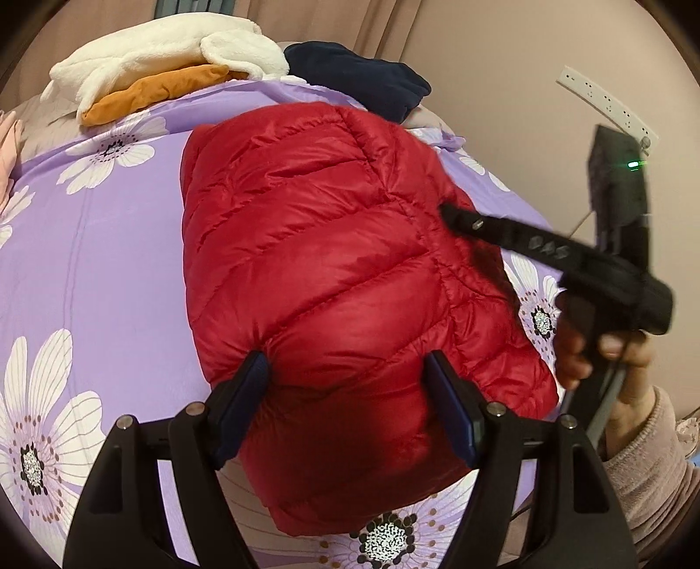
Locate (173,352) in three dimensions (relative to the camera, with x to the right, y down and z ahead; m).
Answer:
(-0.136, 0.050, 0.171)

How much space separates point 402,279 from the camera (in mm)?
112

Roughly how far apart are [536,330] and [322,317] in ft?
1.025

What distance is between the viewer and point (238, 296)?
0.109 meters

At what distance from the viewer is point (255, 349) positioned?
10.0 cm

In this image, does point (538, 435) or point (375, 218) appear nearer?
point (538, 435)

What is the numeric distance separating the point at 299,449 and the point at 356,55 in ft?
2.272

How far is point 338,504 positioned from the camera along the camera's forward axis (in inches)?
3.55

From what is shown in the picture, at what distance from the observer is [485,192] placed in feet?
1.668

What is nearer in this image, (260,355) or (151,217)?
(260,355)

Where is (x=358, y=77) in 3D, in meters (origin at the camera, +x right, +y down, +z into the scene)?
(0.015, -0.446, 0.451)

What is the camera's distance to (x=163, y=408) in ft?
0.472

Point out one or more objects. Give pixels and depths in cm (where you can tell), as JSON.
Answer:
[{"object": "white power strip", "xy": [608, 105]}, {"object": "pink knitted sleeve", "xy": [652, 464]}, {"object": "purple flowered bedspread", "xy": [96, 263]}, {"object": "red puffer jacket", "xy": [350, 280], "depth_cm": 10.7}, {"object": "navy garment", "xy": [363, 79], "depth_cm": 45.4}, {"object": "white fleece", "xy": [166, 48]}]

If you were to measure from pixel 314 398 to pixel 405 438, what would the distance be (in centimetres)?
4.0

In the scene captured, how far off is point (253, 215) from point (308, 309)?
0.171 feet

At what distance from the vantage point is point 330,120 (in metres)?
0.136

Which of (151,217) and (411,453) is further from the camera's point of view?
(151,217)

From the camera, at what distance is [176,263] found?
0.718 ft
